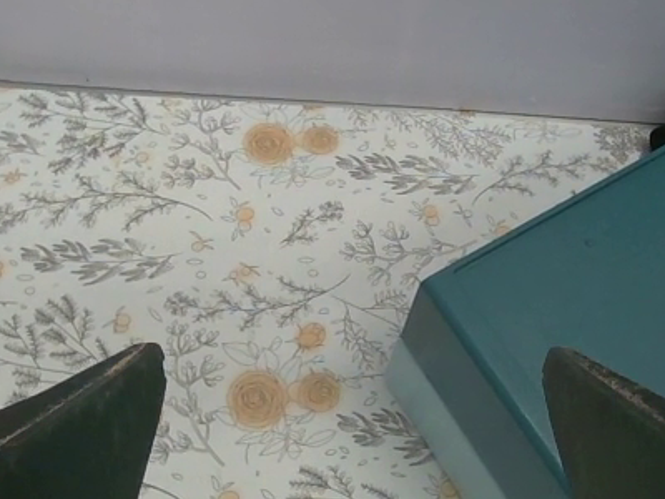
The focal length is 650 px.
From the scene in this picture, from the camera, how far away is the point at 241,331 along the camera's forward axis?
0.45 m

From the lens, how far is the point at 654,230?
31.1 centimetres

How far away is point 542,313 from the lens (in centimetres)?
28.9

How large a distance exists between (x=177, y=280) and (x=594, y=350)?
290 mm

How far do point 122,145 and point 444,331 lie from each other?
1.079 ft

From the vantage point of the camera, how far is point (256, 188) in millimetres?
500

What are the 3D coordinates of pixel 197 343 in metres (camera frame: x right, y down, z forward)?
(-0.091, 0.064, 0.443)

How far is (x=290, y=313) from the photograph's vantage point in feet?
1.49

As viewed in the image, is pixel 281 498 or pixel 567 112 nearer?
pixel 281 498

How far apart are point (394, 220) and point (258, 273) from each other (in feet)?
0.36

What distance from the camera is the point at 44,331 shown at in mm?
443

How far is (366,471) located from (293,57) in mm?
313

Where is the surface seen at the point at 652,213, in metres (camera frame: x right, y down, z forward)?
(0.158, -0.018, 0.315)

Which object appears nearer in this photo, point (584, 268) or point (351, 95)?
point (584, 268)

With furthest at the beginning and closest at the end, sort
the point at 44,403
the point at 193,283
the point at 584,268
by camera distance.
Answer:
the point at 193,283
the point at 584,268
the point at 44,403

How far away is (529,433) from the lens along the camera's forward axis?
26.3 centimetres

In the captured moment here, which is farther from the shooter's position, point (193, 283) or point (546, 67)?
point (546, 67)

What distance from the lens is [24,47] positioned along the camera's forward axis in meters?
0.52

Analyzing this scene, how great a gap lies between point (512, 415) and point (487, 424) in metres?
0.03

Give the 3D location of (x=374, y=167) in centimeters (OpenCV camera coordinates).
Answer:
(3.4, -6.4, 51.3)

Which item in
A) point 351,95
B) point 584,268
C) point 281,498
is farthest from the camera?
point 351,95

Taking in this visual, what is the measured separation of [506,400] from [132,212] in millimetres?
323

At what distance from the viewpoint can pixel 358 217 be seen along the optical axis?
491 millimetres
